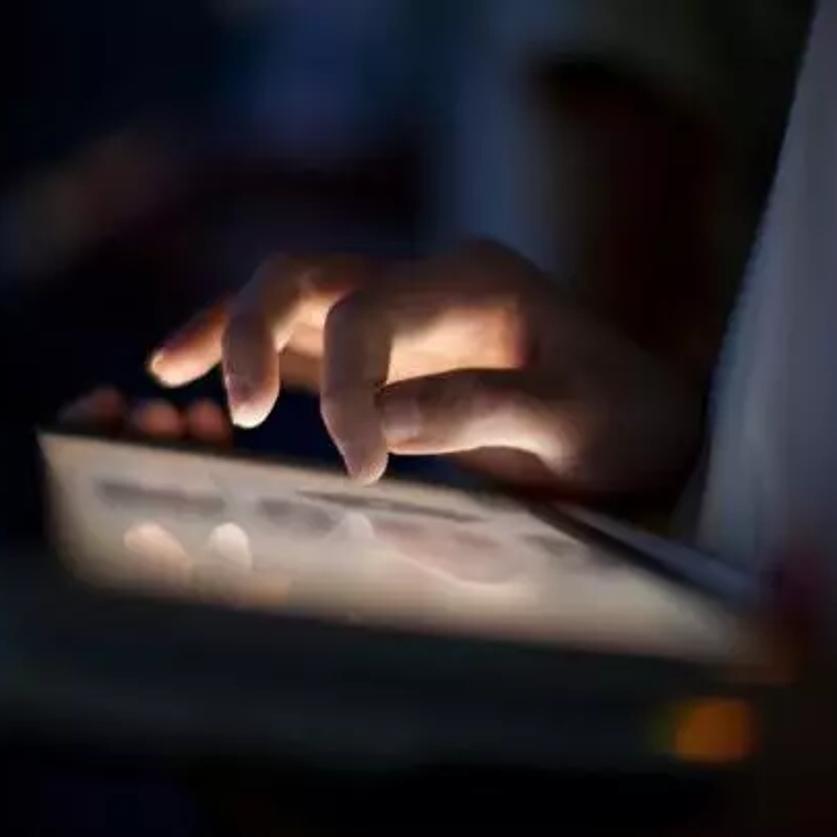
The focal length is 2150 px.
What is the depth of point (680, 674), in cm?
49.2
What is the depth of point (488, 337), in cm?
87.1
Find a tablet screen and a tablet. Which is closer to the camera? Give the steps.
Tablet screen: at (356, 552), depth ≈ 62.0 cm
Tablet: at (288, 614), depth ≈ 50.1 cm
Compare the depths: 50.1 < 62.0
Closer to the camera: tablet
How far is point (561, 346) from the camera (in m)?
0.864
